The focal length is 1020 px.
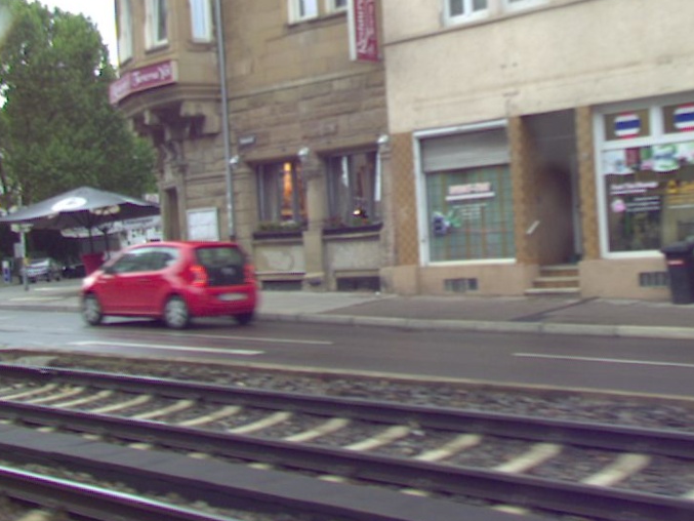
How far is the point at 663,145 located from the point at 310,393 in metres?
9.25

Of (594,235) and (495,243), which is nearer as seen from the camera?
(594,235)

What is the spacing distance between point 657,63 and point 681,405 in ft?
33.2

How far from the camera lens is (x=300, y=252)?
71.7ft

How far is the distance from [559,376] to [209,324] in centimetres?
765

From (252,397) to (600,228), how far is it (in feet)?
31.3

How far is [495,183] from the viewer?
1870 cm

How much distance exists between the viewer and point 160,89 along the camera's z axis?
22.9 meters

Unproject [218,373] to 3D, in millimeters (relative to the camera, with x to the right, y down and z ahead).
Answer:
(-1316, 1137, 10606)

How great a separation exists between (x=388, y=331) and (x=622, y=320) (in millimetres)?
3763

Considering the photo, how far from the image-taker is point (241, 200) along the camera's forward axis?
22834 millimetres

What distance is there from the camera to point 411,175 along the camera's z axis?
1958 cm

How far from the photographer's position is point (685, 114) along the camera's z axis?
16195 mm

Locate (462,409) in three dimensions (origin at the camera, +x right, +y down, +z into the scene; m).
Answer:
(0.95, 1.18, 8.36)

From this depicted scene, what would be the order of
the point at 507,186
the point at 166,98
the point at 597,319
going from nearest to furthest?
the point at 597,319
the point at 507,186
the point at 166,98

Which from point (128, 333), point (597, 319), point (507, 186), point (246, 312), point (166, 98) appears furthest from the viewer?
point (166, 98)

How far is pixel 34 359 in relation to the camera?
510 inches

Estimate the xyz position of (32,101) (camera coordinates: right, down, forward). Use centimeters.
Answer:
(-2327, -1148, 7584)

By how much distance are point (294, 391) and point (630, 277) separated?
8.61 m

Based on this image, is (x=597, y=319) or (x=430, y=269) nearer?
(x=597, y=319)

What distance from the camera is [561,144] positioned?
1903 centimetres

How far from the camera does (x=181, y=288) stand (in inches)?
657

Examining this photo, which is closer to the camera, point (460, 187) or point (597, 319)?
point (597, 319)
